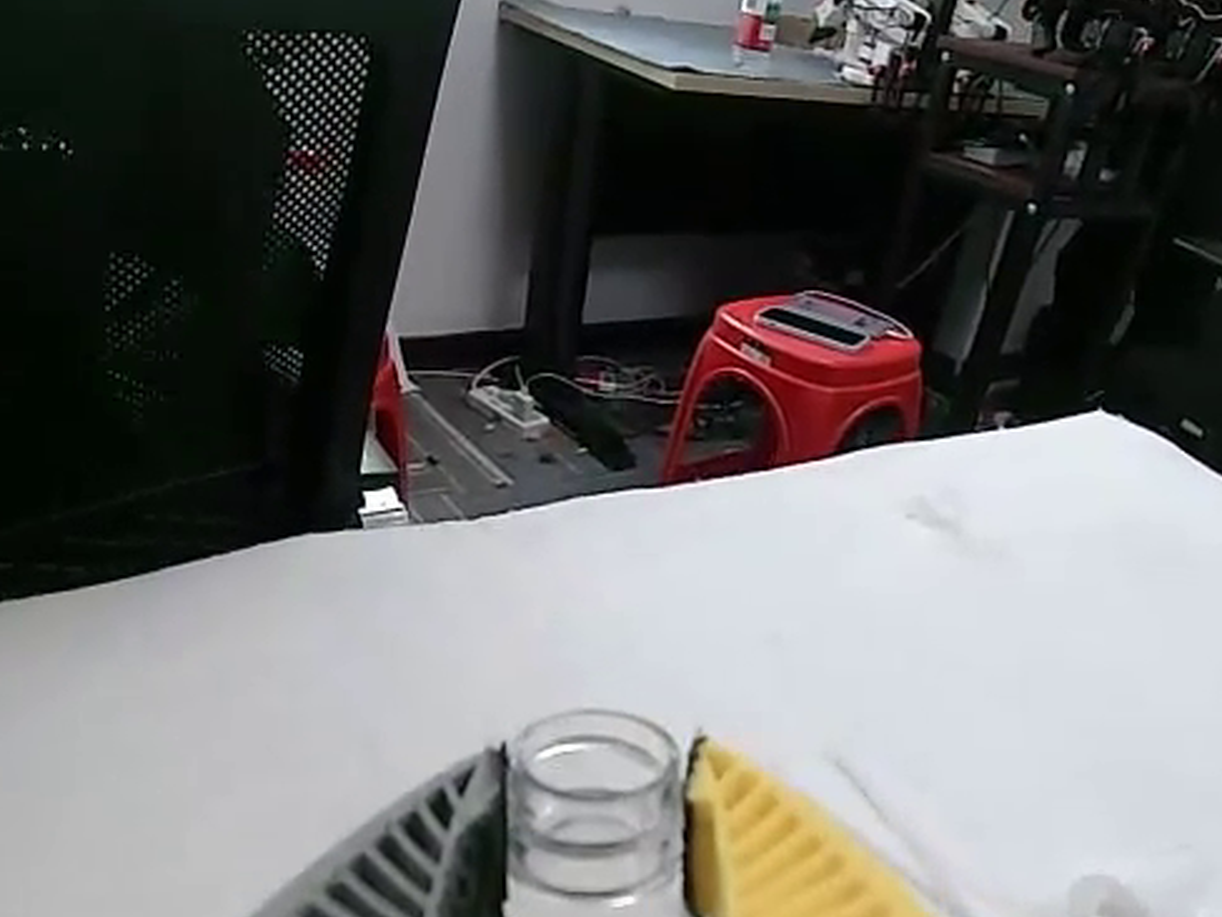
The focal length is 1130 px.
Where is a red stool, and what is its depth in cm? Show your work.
Pixel: (832, 394)
Edge pixels: (683, 395), (918, 361)
Size in the image = √((918 - 683)² + (395 - 361)²) = 237 px
True size ≈ 32.2 cm
Depth = focal length · true size / size in the image = 1130 · 32.2 / 237 = 153.5 cm
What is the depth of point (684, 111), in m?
1.956
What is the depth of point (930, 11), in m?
1.823
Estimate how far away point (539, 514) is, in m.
0.392
